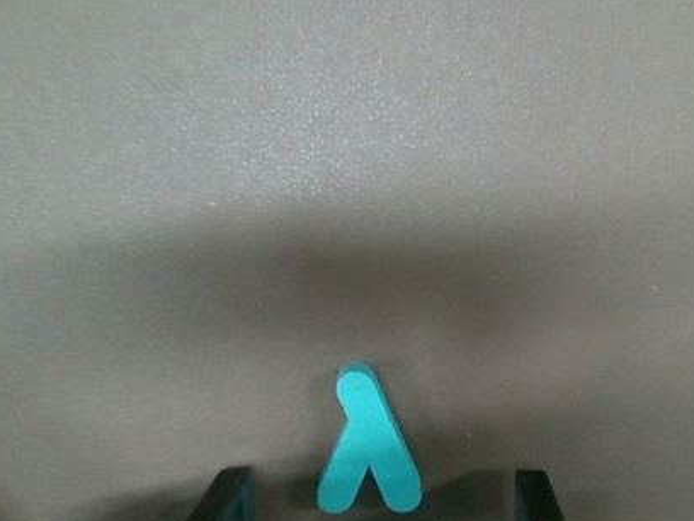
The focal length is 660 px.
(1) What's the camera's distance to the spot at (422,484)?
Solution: 6.1 inches.
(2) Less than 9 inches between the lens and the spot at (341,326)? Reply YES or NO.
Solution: YES.
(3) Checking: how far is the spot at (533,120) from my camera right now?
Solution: 5.8 inches.
